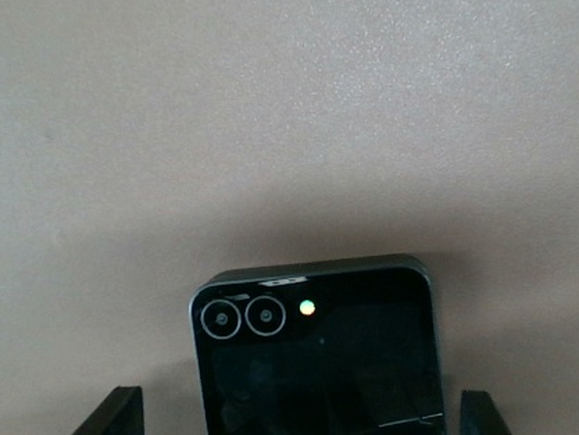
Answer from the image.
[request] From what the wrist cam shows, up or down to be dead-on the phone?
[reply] up
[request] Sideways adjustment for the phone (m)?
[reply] right 0.005 meters
